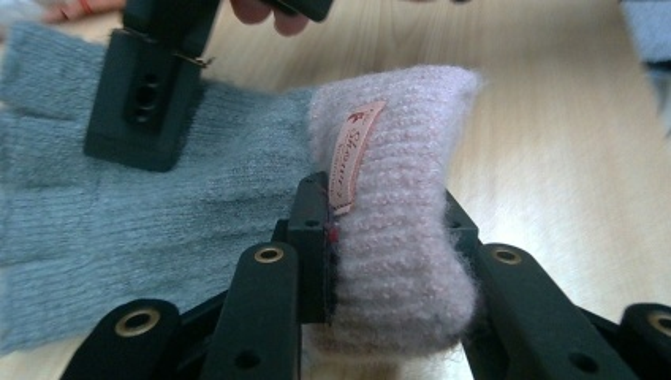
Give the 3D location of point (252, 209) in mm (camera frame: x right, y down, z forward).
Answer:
(-26, 6, 109)

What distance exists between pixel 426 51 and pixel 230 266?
158 mm

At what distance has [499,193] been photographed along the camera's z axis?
5.58 inches

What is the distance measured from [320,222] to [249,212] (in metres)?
0.040

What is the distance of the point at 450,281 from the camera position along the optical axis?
0.216 feet

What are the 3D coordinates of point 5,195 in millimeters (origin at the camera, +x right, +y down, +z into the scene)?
(-105, 2, 109)

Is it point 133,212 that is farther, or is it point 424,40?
point 424,40

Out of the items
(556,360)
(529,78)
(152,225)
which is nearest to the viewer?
(556,360)

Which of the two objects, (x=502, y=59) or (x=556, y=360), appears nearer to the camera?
(x=556, y=360)

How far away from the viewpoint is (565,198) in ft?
0.456

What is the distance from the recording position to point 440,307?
64 millimetres

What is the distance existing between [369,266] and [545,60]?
0.175m

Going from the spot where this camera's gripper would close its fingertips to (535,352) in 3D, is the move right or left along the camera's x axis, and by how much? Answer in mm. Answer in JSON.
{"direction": "right", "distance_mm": 18}

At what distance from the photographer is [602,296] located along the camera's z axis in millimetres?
118

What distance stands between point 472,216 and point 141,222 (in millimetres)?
119

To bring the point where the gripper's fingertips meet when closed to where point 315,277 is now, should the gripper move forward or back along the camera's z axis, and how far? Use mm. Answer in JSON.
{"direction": "back", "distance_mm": 39}

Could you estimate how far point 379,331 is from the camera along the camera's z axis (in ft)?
0.236

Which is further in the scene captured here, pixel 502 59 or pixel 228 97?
pixel 502 59

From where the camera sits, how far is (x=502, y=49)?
18.9 cm

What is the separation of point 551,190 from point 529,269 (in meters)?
0.092

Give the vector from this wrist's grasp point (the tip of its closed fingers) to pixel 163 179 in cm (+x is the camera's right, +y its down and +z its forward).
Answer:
(-6.9, -1.1, 0.6)

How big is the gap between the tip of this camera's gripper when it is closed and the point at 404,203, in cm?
4.1

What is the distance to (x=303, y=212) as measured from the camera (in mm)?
81

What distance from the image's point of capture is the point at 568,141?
15.4 centimetres

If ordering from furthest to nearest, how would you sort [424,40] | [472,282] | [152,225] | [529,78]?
[424,40] → [529,78] → [152,225] → [472,282]

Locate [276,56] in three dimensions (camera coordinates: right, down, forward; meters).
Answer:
(-0.034, -0.077, 0.197)

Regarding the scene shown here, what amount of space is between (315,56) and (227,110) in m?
0.075
